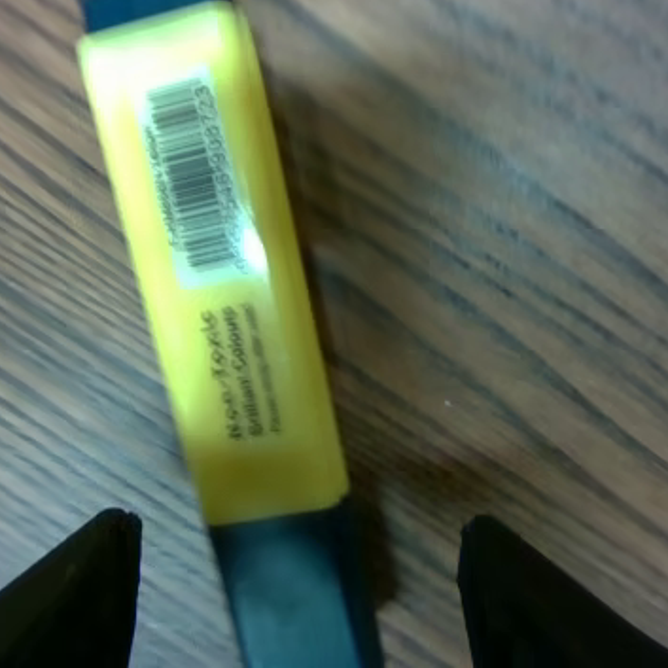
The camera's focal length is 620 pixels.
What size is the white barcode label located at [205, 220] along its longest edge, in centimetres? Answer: approx. 3 centimetres
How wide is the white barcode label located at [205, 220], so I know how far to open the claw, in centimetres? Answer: approx. 1 centimetre
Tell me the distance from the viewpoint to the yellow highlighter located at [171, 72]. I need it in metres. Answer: approx. 0.08 metres
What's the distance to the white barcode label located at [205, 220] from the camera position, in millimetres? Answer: approx. 87 millimetres
